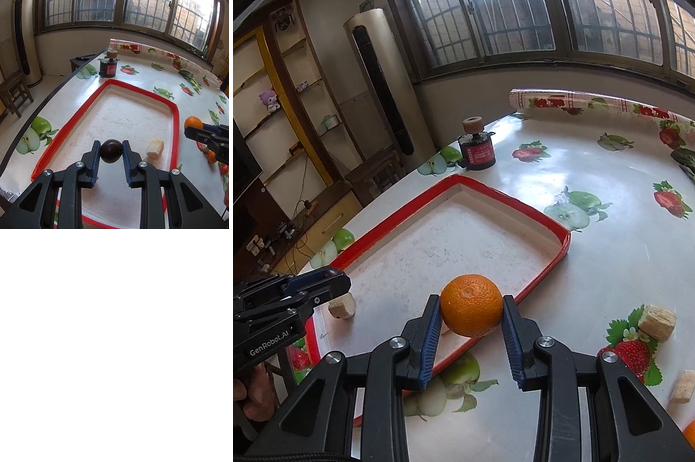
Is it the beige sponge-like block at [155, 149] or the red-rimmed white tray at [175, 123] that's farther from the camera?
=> The red-rimmed white tray.
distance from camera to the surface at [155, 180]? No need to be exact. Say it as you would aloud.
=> Sixty millimetres.
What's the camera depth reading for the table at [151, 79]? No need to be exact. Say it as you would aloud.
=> Three hundred eighty-seven millimetres.
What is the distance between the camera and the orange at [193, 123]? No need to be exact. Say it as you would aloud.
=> One hundred thirty-four millimetres.
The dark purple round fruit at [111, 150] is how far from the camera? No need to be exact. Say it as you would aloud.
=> One hundred six millimetres.
